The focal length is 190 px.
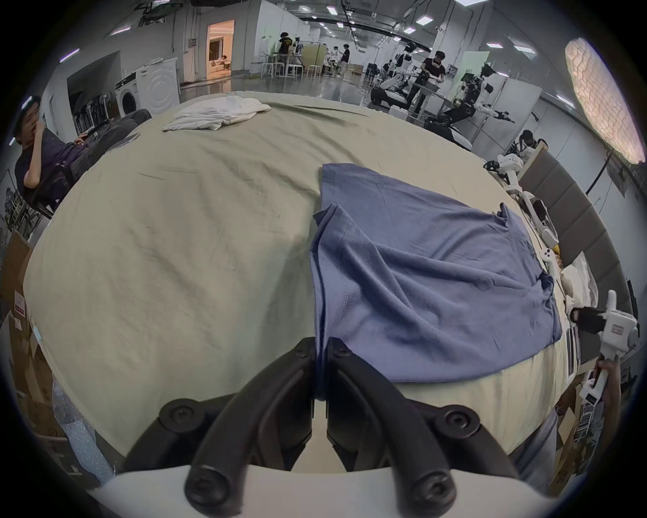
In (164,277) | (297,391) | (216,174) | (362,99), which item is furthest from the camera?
(362,99)

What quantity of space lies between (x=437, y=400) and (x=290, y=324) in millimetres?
169

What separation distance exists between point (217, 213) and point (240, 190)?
0.164 ft

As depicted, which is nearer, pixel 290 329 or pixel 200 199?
pixel 290 329

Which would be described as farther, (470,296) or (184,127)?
(184,127)

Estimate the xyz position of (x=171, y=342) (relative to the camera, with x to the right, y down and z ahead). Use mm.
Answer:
(-138, 75, 126)

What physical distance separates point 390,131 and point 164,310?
67.5 centimetres

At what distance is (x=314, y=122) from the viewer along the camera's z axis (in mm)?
412

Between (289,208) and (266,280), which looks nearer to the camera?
(266,280)

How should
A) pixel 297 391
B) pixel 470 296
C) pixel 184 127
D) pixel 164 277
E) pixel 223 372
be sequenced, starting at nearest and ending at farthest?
pixel 297 391, pixel 223 372, pixel 164 277, pixel 470 296, pixel 184 127

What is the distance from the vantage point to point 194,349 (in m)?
0.129

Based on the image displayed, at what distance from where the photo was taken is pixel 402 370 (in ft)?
0.472

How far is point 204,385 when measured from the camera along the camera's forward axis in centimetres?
11.6

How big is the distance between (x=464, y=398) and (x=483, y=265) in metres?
0.198

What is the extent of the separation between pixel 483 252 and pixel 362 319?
25.8 cm

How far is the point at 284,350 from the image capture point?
147 mm

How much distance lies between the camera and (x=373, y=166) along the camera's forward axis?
327mm

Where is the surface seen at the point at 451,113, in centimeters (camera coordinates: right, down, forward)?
(163.4, -188.3, 160.0)

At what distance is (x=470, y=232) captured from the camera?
0.865ft

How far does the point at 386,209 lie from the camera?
254 millimetres

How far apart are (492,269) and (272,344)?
0.329 m

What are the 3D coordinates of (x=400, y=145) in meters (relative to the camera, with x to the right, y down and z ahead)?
(0.210, -0.310, 0.434)

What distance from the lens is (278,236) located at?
0.205m
